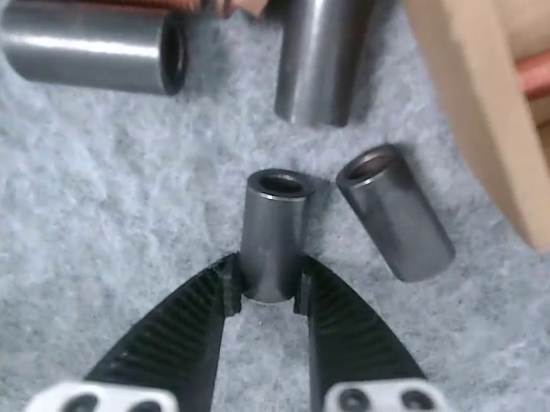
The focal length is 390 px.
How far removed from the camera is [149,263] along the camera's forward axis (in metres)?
0.122

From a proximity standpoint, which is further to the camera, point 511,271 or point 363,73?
point 511,271

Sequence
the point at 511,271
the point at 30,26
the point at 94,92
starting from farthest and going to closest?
the point at 511,271 → the point at 94,92 → the point at 30,26

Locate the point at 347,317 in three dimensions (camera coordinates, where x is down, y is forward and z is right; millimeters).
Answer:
(28, 97, 16)

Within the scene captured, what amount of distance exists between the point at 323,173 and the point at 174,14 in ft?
0.175

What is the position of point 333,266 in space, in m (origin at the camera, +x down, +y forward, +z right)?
(0.019, 0.121, 0.015)

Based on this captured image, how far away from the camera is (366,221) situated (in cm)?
9.7

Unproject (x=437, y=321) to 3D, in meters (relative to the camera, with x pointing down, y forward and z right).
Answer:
(0.038, 0.129, 0.051)

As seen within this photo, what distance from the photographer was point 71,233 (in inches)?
4.65

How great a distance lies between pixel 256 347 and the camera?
0.136 meters

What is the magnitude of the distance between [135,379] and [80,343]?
75mm

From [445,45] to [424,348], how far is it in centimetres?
10.6

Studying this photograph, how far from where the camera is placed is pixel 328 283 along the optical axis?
108 millimetres

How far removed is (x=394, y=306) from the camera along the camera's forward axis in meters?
0.127

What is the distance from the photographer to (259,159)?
0.350 feet

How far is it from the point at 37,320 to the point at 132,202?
61mm

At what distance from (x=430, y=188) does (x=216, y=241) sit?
2.54 inches

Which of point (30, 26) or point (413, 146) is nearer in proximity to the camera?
point (30, 26)

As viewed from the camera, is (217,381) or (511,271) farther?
(217,381)

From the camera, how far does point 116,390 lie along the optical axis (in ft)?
0.240

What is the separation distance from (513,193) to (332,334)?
0.050 m

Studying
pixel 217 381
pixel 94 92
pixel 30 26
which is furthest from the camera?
pixel 217 381

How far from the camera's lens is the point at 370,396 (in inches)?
2.91
